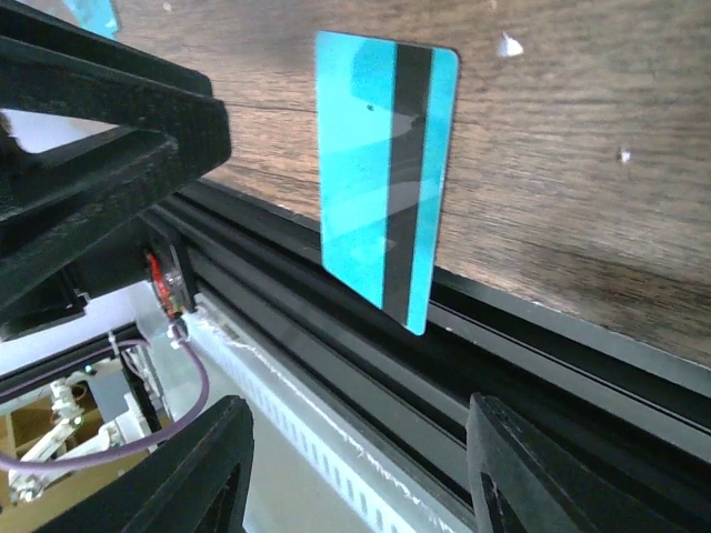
For the TCP to reach the thin teal plastic credit card at pixel (x=383, y=91), what translation is needed in the TCP frame?
0.006 metres right, 0.065 metres up, 0.054 metres forward
